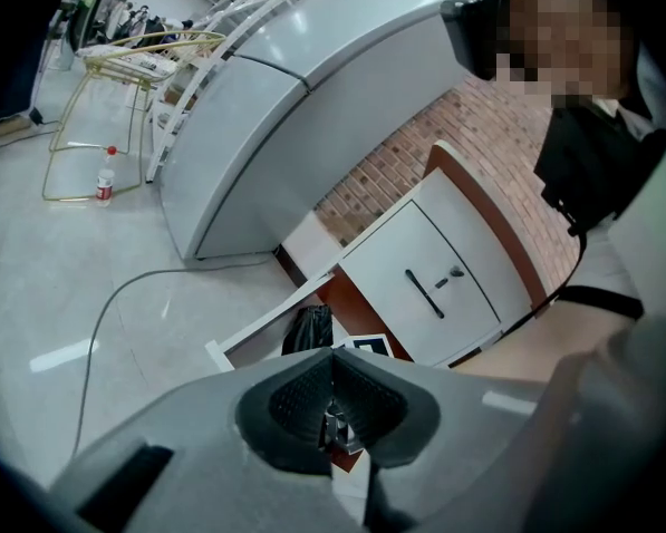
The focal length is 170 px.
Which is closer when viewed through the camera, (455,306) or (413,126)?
(455,306)

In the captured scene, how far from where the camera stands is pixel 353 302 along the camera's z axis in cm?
37.8

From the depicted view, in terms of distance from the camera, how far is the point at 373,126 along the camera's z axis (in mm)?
570

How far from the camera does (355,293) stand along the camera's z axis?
0.361 meters

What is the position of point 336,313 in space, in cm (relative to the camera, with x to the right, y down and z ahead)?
(0.9, 12.6, 43.9)

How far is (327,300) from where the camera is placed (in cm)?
43.7

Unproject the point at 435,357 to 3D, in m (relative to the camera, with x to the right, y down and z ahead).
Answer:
(0.215, 0.190, 0.298)

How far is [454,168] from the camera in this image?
0.730ft

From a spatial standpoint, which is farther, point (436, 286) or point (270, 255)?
point (270, 255)

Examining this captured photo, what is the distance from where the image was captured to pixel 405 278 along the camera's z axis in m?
0.303

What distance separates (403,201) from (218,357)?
1.202 feet

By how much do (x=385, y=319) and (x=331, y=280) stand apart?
5.81 inches

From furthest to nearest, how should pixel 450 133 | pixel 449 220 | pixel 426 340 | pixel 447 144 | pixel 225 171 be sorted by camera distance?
pixel 450 133 > pixel 225 171 > pixel 426 340 > pixel 449 220 > pixel 447 144

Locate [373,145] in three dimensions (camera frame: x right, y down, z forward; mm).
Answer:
(197, -588, 708)

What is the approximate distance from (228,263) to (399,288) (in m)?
0.719

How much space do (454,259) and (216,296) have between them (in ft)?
2.434

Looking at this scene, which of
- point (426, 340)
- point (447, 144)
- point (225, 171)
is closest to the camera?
point (447, 144)

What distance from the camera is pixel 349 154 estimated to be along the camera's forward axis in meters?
0.661

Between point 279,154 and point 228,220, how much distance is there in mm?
278

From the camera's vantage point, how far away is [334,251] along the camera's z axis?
0.919 m

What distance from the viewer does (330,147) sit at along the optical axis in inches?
21.62

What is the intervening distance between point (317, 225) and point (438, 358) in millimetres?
823

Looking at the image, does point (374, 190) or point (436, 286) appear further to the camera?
point (374, 190)
